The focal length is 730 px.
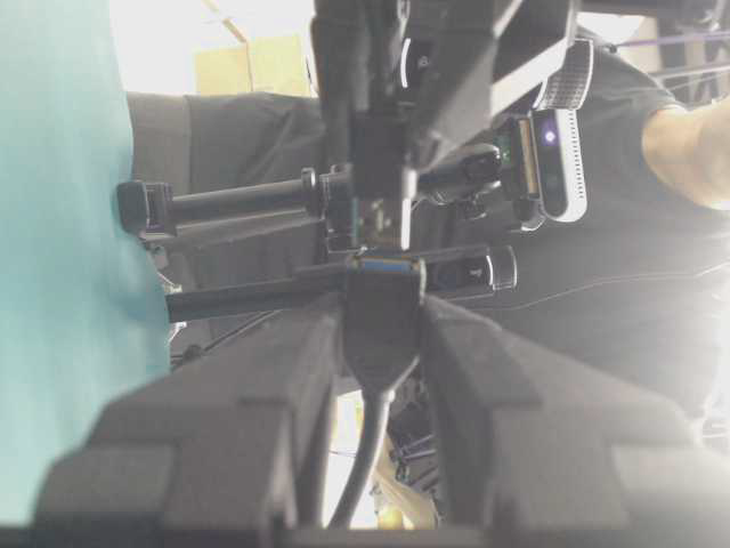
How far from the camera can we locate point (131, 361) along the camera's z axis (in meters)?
0.478

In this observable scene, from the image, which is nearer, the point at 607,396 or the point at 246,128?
the point at 607,396

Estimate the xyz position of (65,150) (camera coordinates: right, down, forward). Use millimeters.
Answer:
(-172, -72, 436)

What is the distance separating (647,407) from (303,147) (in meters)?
0.735

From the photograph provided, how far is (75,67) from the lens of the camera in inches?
18.28

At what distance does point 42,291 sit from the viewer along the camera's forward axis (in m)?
0.391

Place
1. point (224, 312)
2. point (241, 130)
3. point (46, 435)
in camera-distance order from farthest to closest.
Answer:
point (241, 130)
point (224, 312)
point (46, 435)

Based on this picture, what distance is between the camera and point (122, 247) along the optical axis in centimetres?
49.1

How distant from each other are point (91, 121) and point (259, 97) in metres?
0.406

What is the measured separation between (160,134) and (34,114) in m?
0.368

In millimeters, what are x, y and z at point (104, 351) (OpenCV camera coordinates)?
(-153, 50, 447)

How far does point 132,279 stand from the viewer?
499 mm

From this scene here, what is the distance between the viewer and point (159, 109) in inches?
31.22

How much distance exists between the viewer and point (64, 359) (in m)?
0.403

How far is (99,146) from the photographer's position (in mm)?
480

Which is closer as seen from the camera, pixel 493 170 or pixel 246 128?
pixel 493 170

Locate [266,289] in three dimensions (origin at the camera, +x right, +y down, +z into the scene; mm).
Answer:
(-60, 14, 508)

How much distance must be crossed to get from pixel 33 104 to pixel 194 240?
0.656 ft

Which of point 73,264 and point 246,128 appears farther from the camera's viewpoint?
point 246,128

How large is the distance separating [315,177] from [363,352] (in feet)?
1.332

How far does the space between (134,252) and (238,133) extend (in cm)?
33.4

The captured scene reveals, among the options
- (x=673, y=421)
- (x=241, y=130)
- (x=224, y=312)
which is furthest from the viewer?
(x=241, y=130)

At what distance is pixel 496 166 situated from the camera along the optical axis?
519 millimetres
